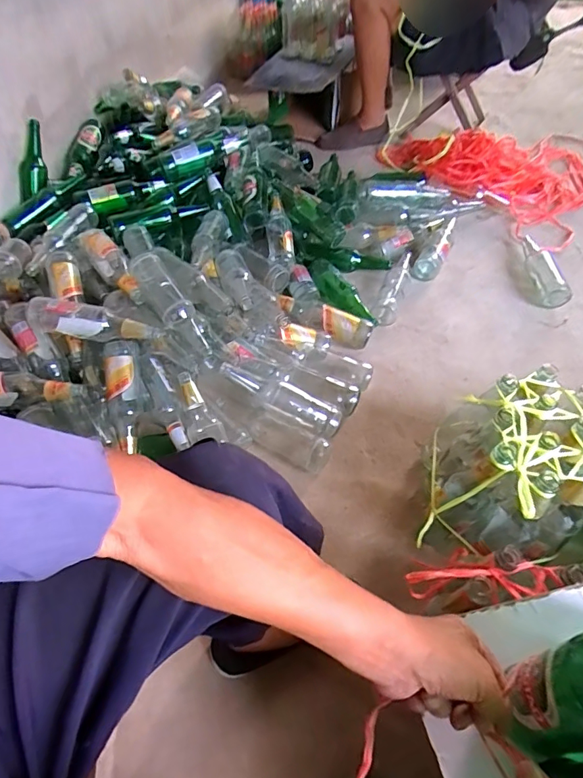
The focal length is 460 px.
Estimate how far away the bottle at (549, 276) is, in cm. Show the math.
Endpoints: (527, 234), (550, 309)
Actual span ≈ 20.5 cm
Apparent span = √((550 − 527)² + (309 − 234)²) = 78 px
Depth = focal length × actual span / apparent span = 460 × 20.5 / 78 = 120.9 cm
